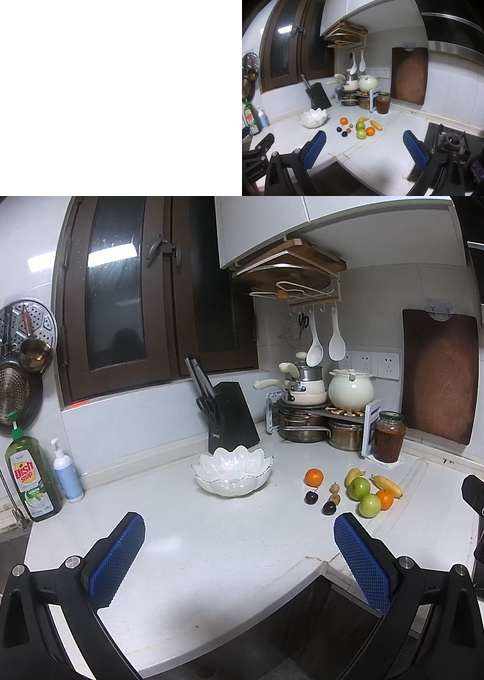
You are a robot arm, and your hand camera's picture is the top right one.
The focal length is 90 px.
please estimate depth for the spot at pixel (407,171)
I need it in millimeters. 235 millimeters
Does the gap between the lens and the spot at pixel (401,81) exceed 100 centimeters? no
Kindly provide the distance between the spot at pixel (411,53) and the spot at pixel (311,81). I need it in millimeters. 816 millimeters
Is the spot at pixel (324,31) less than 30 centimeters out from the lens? no
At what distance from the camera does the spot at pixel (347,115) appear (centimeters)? 64.9 centimeters
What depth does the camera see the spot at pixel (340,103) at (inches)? 35.9 inches
